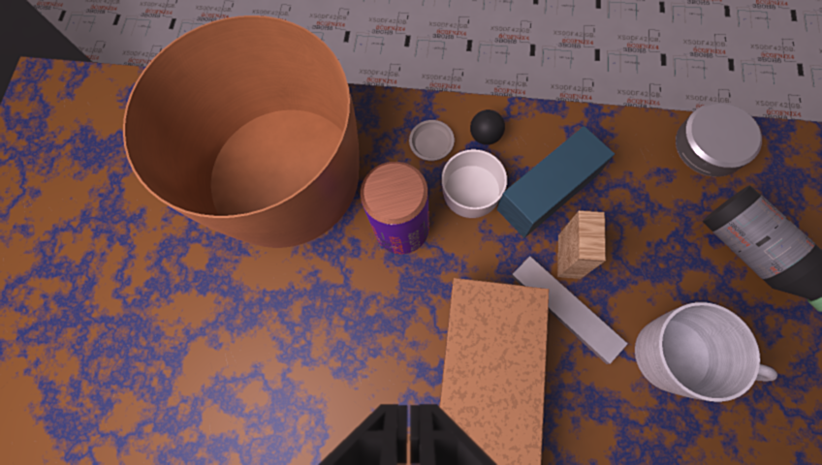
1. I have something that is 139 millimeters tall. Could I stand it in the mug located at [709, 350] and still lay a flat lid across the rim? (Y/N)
N
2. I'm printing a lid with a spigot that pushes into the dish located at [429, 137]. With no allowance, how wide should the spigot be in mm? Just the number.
49
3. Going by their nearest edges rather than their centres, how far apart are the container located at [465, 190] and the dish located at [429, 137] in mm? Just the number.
18
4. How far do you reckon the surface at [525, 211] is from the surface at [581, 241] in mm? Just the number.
71
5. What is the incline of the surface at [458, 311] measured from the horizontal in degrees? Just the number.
0
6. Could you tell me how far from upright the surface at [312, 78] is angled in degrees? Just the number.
6
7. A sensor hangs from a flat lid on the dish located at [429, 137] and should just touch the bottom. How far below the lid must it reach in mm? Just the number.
8
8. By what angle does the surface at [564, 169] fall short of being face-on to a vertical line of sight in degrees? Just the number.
0
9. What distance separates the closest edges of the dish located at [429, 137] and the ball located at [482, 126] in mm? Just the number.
22
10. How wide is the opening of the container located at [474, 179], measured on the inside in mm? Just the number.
70
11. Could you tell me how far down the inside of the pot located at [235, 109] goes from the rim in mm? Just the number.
154
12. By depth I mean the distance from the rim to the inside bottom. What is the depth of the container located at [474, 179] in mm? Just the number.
35
